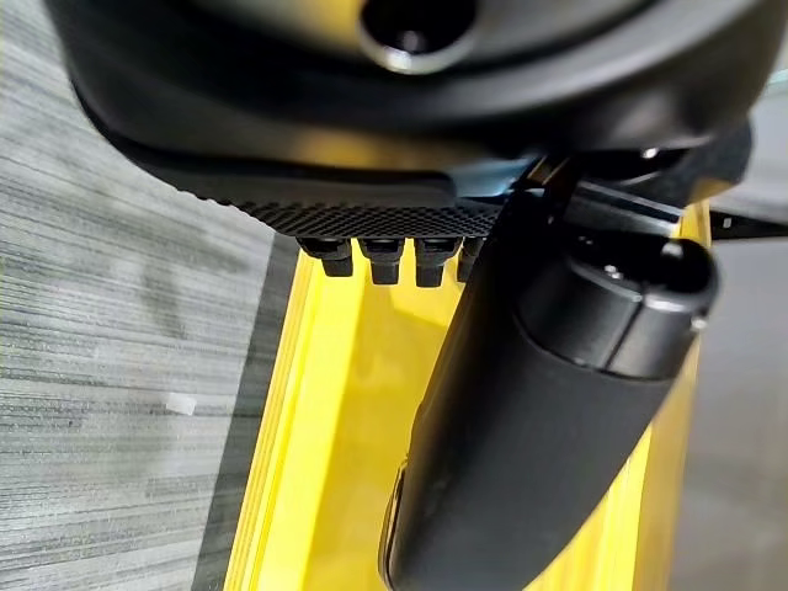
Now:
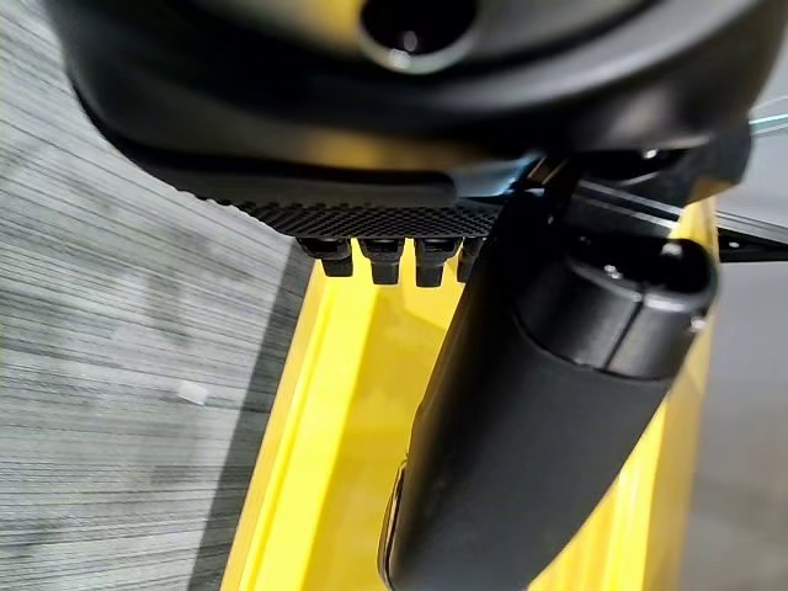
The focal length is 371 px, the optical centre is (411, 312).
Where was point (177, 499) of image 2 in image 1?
[174, 509]
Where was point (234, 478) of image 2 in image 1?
[229, 485]
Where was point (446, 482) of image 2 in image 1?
on the gripper
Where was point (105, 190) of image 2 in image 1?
[70, 203]
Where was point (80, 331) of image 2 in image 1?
[59, 352]
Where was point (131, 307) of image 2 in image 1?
[108, 322]
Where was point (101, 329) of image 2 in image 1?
[81, 348]
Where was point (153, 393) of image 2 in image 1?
[139, 407]
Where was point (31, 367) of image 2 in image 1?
[11, 393]
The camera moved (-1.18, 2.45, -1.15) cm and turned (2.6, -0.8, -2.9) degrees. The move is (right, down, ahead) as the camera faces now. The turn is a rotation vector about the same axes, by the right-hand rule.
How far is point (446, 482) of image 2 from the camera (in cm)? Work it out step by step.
Match in image 1: it moves with the camera, so can't triangulate
Depth ~ 8.6 cm
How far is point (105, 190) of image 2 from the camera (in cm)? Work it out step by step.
Match in image 1: (70, 203)
Lens distortion: small
Corrected for the turn = (70, 203) rotated by (-2.6, 0.8, 2.9) degrees = (89, 206)
Parallax in x = 89 - 105 = -16 px
Pixels from centre = 89 - 411 = -322 px
Depth = (focal length * move right - pixels from centre * move ahead) / parallax = (371 * (-1.18) - (-322) * (-1.15)) / (-16) = (-437.78 - 370.3) / (-16) = -808.08 / (-16) = 50.5 cm
